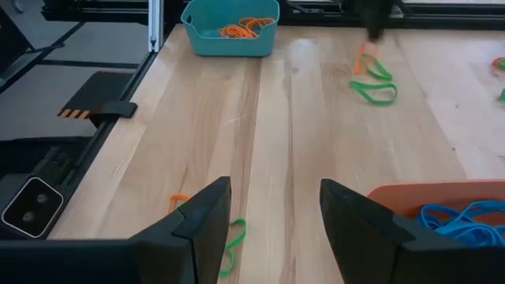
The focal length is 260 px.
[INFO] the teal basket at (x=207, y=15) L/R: left
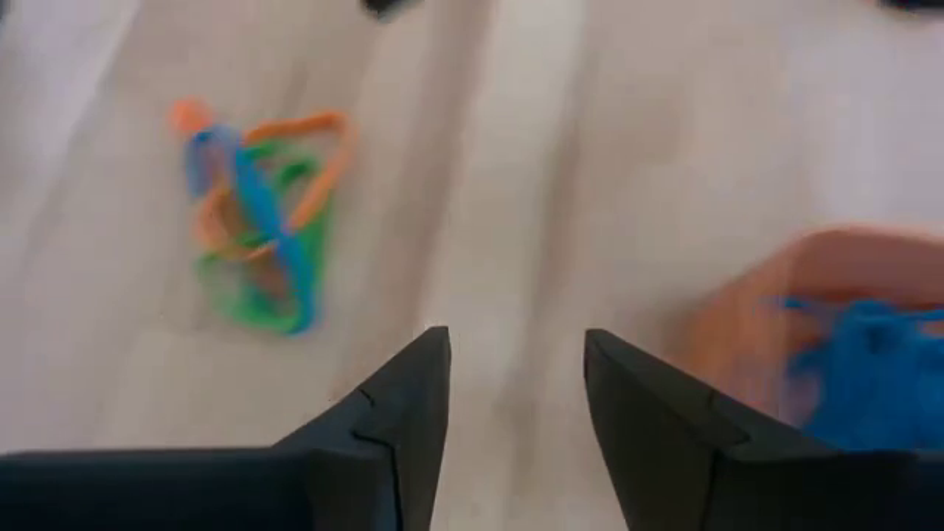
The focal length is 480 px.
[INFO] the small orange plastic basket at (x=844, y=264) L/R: right
